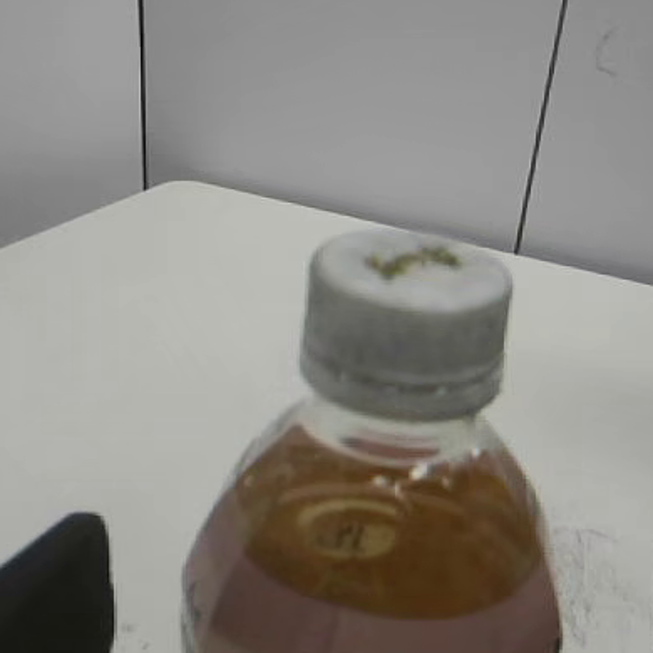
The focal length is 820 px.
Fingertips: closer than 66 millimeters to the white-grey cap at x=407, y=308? yes
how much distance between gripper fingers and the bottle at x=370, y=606 0.7 centimeters
